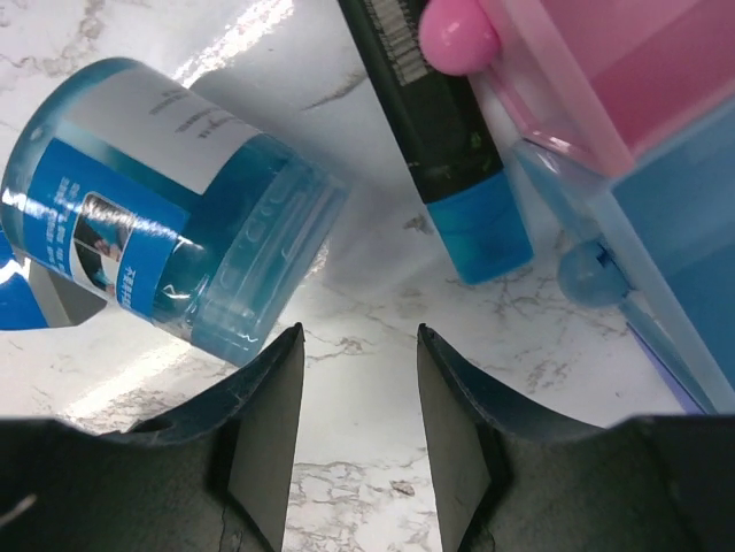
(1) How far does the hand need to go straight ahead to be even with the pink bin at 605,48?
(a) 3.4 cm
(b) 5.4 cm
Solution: (b)
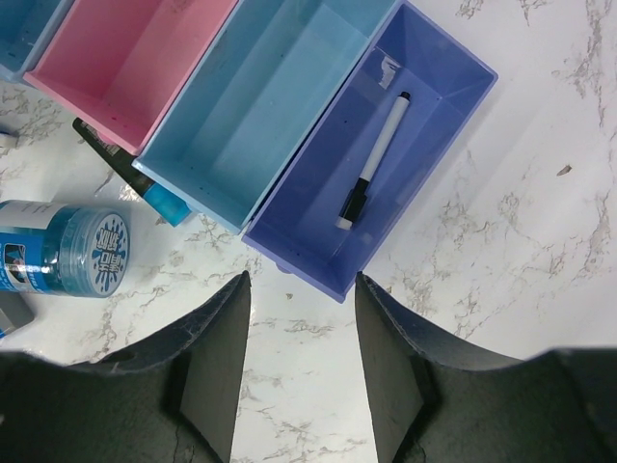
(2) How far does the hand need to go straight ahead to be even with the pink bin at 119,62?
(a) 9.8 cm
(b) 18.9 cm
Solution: (b)
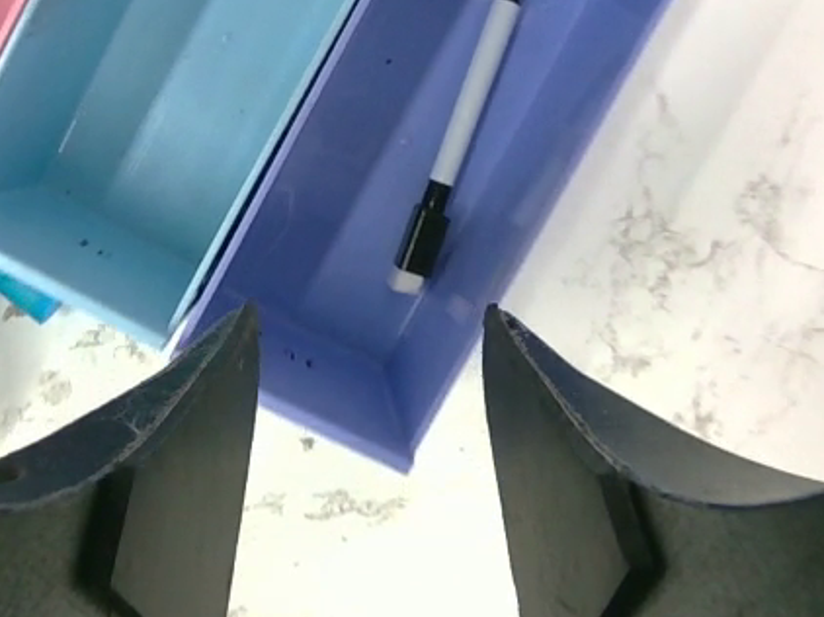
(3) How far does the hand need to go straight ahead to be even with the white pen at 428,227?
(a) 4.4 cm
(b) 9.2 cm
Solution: (b)
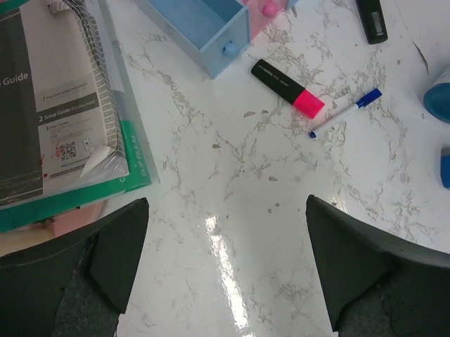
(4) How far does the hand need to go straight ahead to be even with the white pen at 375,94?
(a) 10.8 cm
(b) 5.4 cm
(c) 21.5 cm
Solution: (c)
